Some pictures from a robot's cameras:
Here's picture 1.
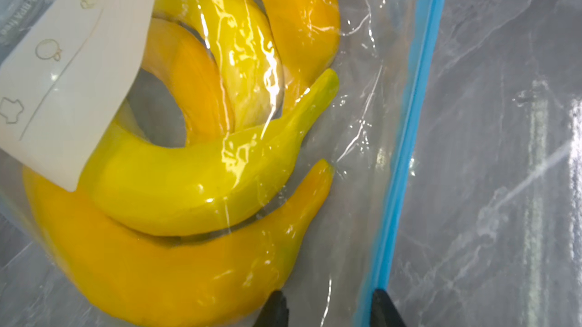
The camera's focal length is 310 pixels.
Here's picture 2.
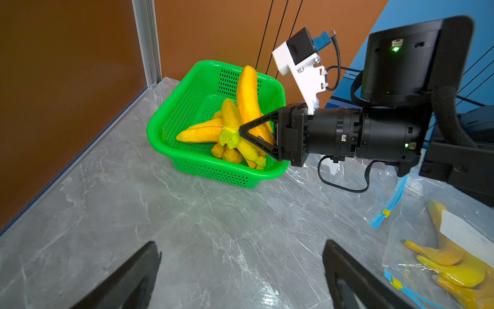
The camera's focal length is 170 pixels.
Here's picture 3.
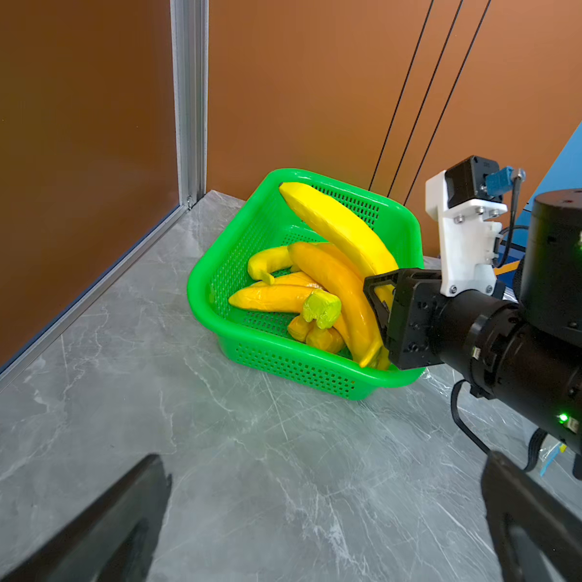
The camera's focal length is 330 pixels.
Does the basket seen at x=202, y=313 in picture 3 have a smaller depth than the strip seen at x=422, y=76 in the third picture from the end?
No

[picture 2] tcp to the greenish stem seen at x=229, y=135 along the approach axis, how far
Approx. 20.4 cm

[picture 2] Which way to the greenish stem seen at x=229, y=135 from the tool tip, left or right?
Left

